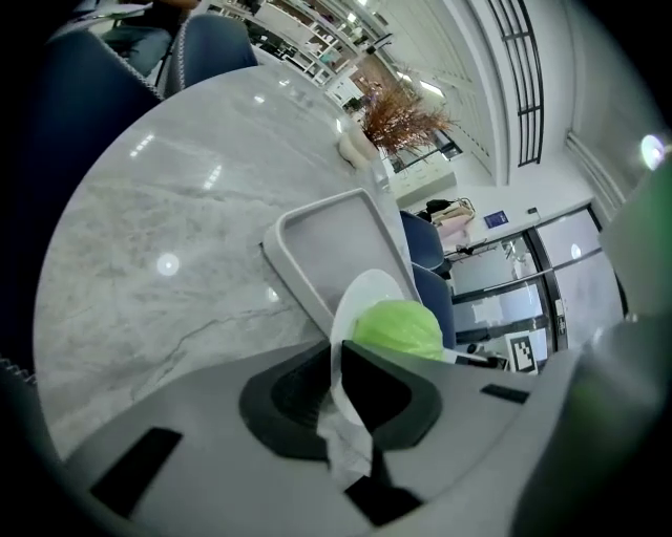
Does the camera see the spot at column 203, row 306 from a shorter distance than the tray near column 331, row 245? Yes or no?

Yes.

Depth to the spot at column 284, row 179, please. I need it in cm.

19.9cm.

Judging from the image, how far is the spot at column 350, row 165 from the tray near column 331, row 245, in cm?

Roughly 30.1cm in a straight line.

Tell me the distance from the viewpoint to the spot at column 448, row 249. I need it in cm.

260.1cm, roughly.

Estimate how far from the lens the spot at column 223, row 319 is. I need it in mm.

107mm or so.

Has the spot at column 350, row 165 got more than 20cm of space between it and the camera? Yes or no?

Yes.

